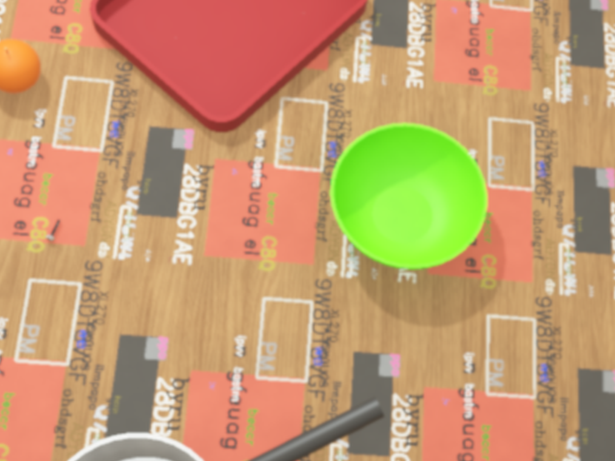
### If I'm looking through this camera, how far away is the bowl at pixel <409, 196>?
About 1.24 m.

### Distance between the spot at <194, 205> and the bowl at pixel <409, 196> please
About 0.24 m.

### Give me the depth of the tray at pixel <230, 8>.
About 1.32 m.

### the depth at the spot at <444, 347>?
About 1.18 m.

